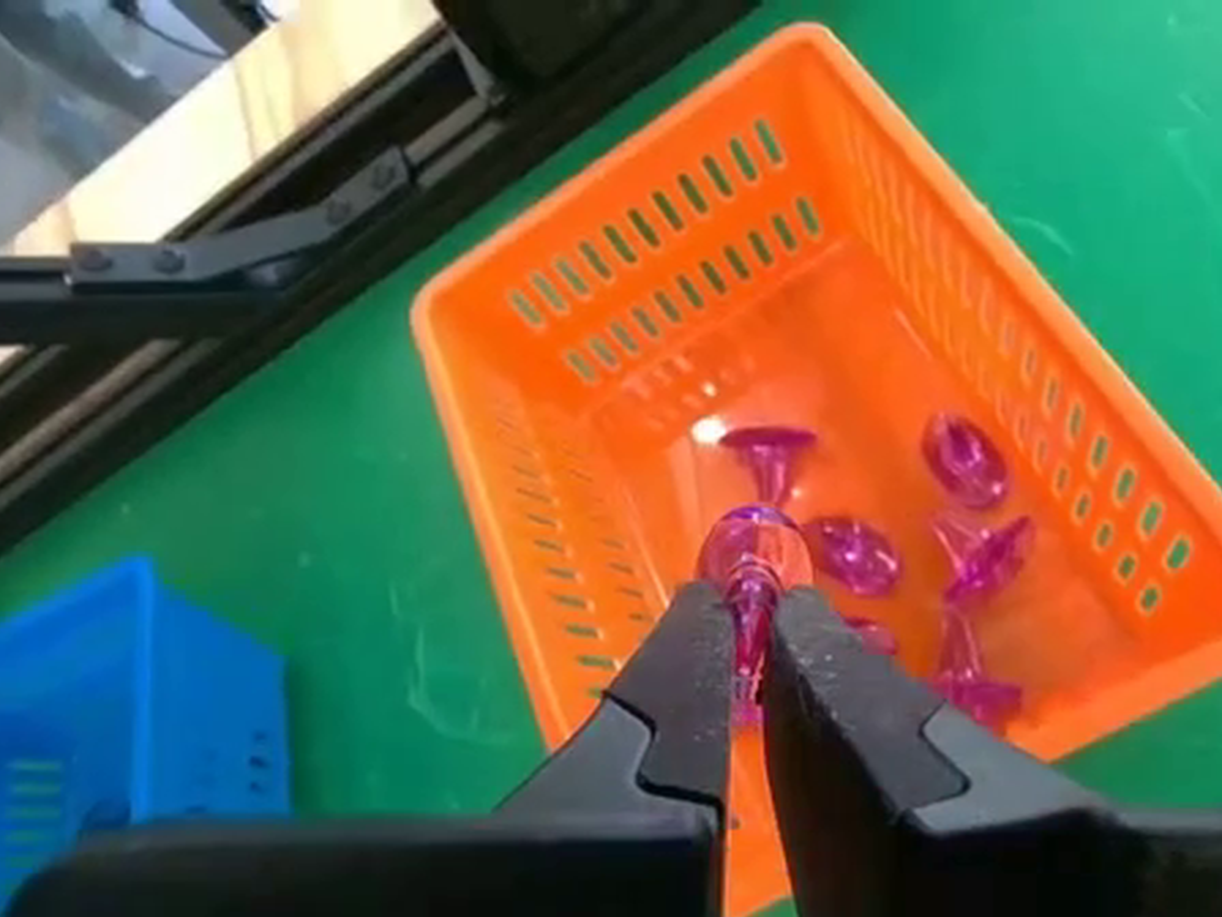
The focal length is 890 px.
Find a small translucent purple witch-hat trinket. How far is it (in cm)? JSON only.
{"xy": [770, 448], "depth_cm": 21.7}
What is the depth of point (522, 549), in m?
0.177
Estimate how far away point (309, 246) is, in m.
0.286
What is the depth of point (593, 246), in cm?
20.9
